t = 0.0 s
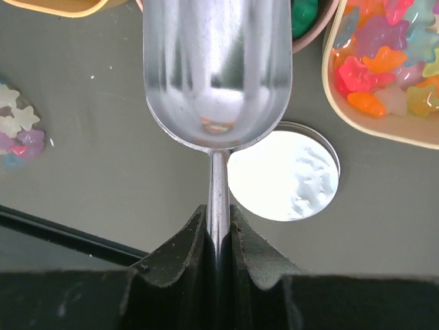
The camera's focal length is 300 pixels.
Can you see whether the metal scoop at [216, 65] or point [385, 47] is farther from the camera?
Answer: Point [385, 47].
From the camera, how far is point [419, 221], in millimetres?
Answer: Around 230 millimetres.
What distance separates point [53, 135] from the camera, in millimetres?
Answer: Around 280 millimetres.
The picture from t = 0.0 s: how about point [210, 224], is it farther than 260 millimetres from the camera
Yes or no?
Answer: No.
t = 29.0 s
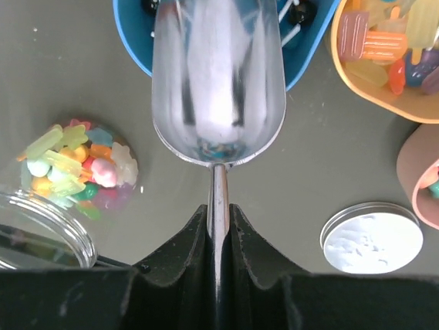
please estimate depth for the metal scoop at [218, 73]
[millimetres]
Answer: Around 124 millimetres.
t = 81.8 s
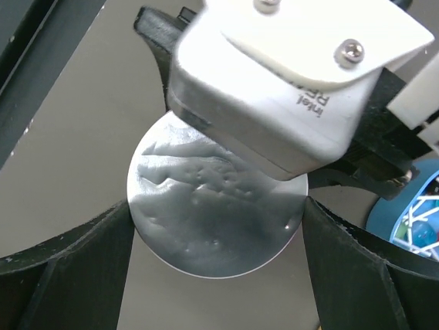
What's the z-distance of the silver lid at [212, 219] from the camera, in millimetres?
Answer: Around 138 millimetres.
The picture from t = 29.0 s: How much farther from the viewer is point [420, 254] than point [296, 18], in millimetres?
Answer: Around 120 millimetres.
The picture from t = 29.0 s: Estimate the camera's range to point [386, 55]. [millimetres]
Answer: Around 171 millimetres.
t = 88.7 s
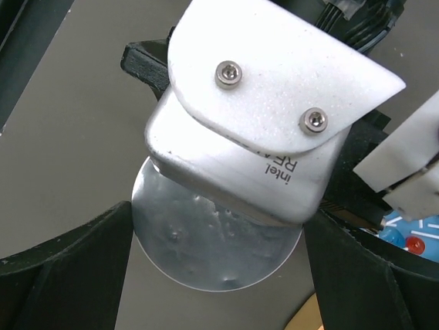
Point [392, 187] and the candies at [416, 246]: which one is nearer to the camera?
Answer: Point [392, 187].
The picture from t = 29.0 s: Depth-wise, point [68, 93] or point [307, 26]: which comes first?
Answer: Point [307, 26].
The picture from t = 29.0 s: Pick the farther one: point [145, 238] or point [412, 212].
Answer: Point [145, 238].
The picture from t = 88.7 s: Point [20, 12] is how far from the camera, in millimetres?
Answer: Around 238 millimetres.
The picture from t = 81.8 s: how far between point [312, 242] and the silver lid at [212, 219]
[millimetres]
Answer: Around 46 millimetres.
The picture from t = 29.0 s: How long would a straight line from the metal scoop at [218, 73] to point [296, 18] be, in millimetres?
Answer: Around 68 millimetres.
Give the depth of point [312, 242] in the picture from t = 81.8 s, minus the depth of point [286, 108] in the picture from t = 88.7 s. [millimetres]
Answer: 72 millimetres.
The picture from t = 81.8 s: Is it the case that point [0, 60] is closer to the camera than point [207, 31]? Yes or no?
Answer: No.
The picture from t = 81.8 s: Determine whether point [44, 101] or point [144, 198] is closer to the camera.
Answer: Point [144, 198].
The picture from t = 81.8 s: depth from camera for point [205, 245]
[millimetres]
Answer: Around 138 millimetres.
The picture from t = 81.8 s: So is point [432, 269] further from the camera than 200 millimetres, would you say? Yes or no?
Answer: No.
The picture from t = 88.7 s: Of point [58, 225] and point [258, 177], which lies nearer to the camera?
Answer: Point [258, 177].
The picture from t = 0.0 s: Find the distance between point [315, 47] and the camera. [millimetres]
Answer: Around 181 millimetres.
